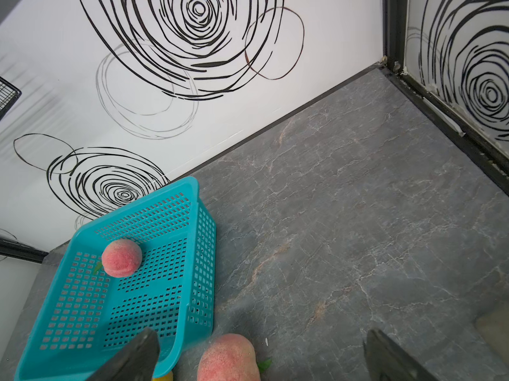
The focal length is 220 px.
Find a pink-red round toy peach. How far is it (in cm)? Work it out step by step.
Position in the image: (228, 367)
Endpoints: (200, 360), (255, 360)
Span in the image = 255 − 200 = 55 px
True span ≈ 6.8 cm
Depth = focal length × true span / span in the image = 220 × 6.8 / 55 = 27.2 cm
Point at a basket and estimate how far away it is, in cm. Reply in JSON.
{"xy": [98, 309], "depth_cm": 46.0}
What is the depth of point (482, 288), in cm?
23.1
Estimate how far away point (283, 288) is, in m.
0.326
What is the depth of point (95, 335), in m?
0.439
